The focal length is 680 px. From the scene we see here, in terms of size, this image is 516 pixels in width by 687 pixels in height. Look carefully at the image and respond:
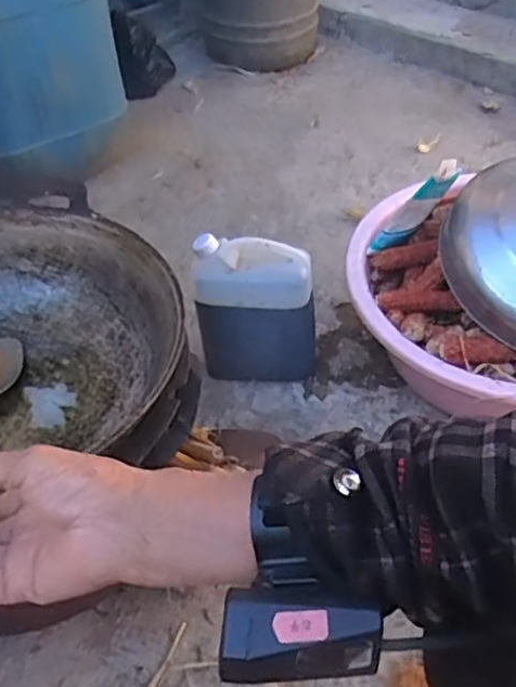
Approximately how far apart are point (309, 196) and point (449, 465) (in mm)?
1057

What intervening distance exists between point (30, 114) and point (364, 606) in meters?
1.10

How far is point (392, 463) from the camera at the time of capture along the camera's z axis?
309 millimetres

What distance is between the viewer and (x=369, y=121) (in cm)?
150.0

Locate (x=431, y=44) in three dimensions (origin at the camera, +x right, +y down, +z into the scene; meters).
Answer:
(0.452, -0.776, 1.662)

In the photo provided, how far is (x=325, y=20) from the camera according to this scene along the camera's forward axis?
1.83 m

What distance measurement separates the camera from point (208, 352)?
98.5 centimetres

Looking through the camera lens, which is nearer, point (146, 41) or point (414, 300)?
point (414, 300)

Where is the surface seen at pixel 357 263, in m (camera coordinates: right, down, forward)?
(0.138, -0.111, 0.921)

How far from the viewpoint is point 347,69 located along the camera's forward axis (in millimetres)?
1672

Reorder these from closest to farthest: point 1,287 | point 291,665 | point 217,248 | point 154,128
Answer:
1. point 291,665
2. point 1,287
3. point 217,248
4. point 154,128

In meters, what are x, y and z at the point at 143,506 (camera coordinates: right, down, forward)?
(-0.055, 0.079, 0.347)

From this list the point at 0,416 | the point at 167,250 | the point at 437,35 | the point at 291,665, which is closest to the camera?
the point at 291,665

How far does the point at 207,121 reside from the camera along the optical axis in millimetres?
1526

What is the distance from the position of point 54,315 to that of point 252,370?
0.35 m

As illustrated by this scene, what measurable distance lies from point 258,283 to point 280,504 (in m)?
0.59

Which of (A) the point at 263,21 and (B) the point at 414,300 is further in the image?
(A) the point at 263,21

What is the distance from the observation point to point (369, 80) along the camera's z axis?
163.2 centimetres

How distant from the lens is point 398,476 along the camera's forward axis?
1.006ft

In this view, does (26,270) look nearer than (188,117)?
Yes

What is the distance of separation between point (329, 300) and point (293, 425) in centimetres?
25.6

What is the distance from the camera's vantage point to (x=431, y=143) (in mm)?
1407

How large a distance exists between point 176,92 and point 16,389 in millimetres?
1179
